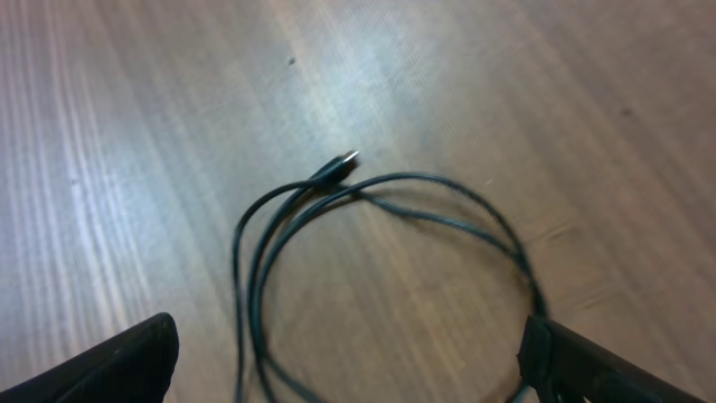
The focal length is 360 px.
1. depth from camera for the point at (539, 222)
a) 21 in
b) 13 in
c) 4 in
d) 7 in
d
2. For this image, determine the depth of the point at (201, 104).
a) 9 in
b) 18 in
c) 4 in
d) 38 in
a
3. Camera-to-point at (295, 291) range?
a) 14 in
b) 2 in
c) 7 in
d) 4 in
c
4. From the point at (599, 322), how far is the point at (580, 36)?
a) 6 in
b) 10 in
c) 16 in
a
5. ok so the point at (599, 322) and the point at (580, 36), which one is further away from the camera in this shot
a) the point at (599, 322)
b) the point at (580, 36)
b
